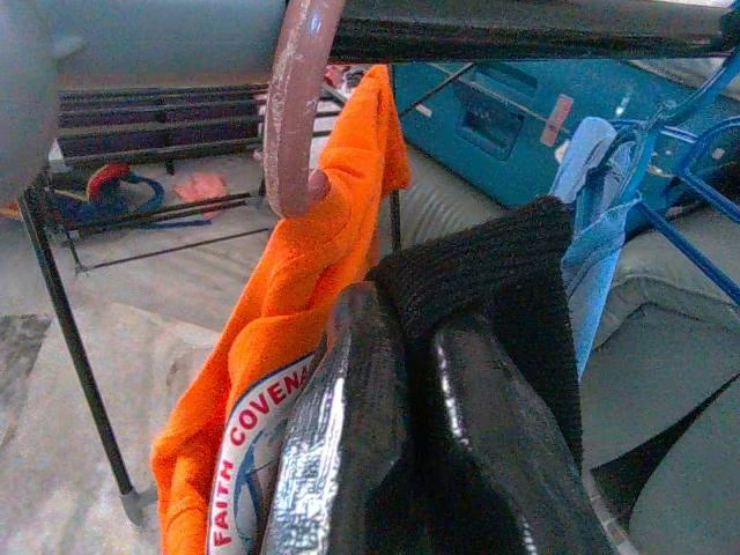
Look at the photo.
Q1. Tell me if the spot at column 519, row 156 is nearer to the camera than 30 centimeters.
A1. No

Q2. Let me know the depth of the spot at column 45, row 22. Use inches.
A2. ~2.4 inches

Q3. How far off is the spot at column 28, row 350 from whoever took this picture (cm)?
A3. ~86.9 centimeters

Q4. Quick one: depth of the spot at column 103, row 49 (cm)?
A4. ~6.5 centimeters

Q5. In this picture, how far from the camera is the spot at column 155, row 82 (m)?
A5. ~0.072 meters

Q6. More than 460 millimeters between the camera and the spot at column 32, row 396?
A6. Yes

